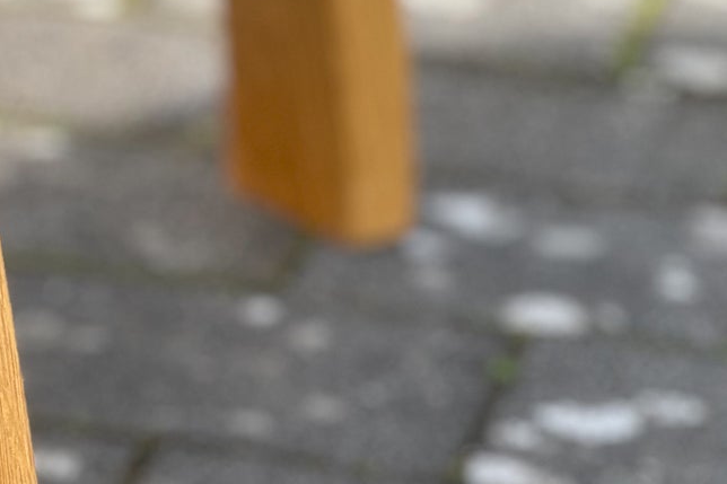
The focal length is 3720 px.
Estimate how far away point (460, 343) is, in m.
1.237
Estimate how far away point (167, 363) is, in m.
1.227
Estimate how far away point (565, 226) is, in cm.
131.1
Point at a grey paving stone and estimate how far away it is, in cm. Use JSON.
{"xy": [247, 372], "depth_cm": 122.2}
